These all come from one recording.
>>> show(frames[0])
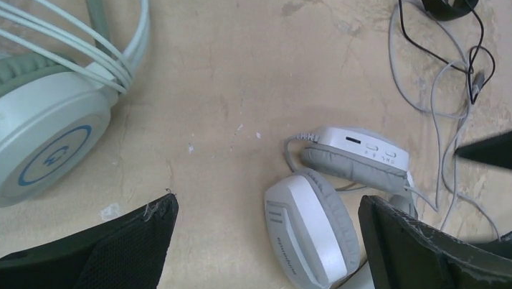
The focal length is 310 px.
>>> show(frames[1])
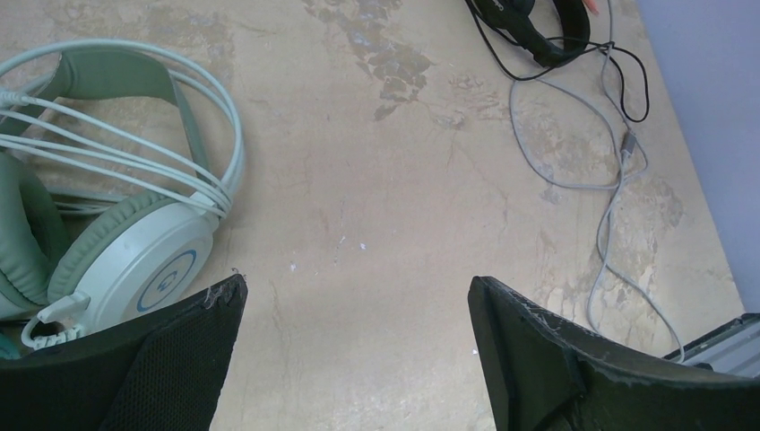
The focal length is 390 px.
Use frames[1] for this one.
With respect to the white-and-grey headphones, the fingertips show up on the right side of the frame.
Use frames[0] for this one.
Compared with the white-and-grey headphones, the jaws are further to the left in the image.
